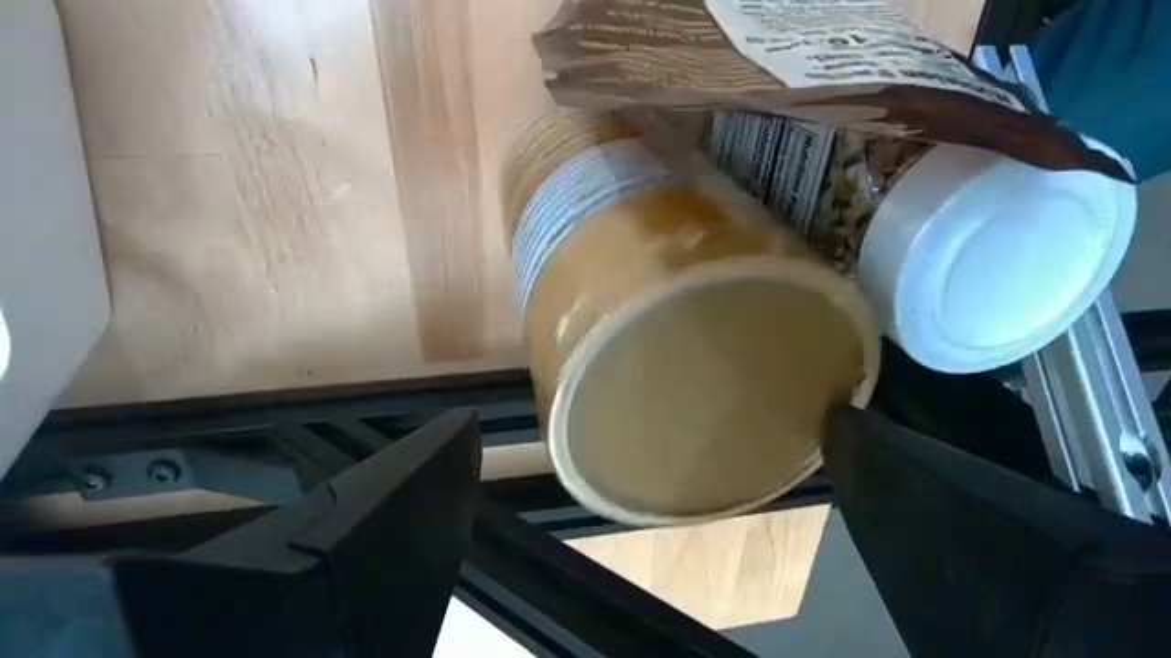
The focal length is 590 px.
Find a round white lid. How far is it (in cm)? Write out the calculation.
Location: (998, 236)
Edge pixels: (865, 240), (1101, 288)
Apparent size = √((1101 − 865)² + (288 − 240)²) = 241 px
Physical size ≈ 4.2 cm
Depth = focal length × physical size ÷ apparent size = 590 × 4.2 ÷ 241 = 10.3 cm
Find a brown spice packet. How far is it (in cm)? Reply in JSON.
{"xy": [831, 63], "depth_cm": 8.5}
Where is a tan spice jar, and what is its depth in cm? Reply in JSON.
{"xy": [701, 335], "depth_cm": 9.0}
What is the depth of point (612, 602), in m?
0.132
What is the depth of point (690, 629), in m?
0.130
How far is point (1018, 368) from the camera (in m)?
0.183
